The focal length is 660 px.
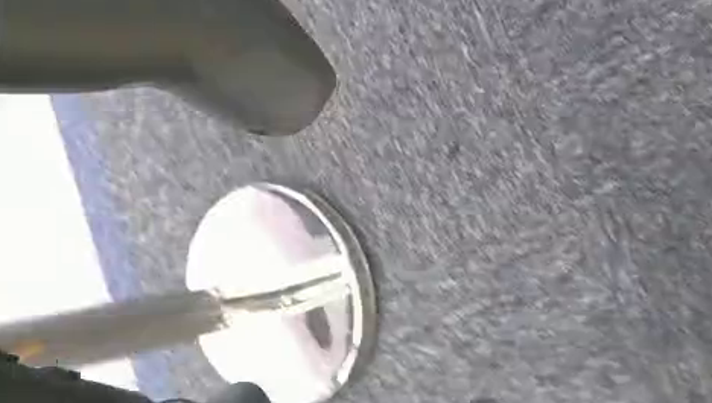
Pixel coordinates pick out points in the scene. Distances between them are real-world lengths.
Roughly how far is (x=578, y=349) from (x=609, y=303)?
6.1 centimetres

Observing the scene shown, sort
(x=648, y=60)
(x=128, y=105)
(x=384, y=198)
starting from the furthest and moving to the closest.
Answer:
(x=128, y=105)
(x=384, y=198)
(x=648, y=60)

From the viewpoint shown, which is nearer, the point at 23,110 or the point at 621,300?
the point at 621,300

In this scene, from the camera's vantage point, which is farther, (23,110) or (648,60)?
(23,110)

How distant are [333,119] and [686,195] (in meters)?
0.42

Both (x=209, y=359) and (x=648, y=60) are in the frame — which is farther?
(x=209, y=359)

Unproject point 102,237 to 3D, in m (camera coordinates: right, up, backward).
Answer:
(-0.445, -0.065, -1.142)

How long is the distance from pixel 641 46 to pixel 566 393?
0.36 meters

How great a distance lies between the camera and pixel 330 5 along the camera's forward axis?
2.749ft

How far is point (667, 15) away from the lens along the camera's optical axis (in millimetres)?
632

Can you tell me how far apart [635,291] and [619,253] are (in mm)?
41

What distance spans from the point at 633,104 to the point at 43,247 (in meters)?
0.95

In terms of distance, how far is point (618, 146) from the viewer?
0.66 metres

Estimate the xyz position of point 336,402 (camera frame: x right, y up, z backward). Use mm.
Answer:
(-26, -278, -890)

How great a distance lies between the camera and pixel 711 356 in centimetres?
62.8

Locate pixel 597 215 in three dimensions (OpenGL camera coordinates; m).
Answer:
(0.245, -0.015, -0.678)

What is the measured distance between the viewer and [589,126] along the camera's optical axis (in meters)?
0.68

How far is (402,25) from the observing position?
78.5cm

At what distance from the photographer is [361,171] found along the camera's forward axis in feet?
2.73

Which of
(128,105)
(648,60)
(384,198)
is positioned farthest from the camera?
(128,105)

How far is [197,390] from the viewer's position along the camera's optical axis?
104.7 centimetres

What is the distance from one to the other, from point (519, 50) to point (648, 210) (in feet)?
0.69

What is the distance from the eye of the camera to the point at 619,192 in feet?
2.18
